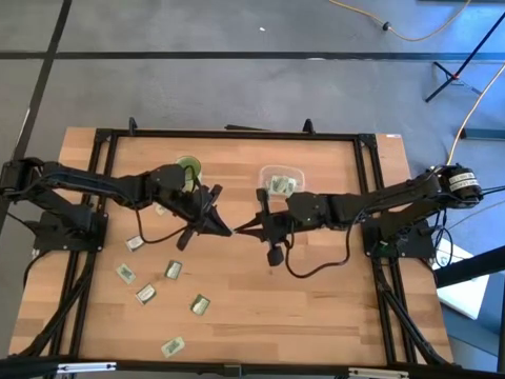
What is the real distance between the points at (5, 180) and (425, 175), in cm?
84.9
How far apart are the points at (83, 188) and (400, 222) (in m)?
0.781
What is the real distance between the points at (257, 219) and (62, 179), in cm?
43.1
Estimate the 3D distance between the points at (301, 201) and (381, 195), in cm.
17.4
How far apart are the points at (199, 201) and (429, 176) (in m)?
0.476
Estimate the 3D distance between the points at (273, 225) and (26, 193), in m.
0.511
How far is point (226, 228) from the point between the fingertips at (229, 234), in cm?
1.6
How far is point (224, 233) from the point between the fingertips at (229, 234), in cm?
1.6
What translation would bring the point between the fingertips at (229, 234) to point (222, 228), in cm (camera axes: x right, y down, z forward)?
-1.8, -1.4, -0.9
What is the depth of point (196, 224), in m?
0.773
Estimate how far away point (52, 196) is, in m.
0.798
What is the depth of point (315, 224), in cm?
75.9
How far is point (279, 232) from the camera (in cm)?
73.8
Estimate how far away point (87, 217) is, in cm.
92.7
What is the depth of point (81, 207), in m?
0.913
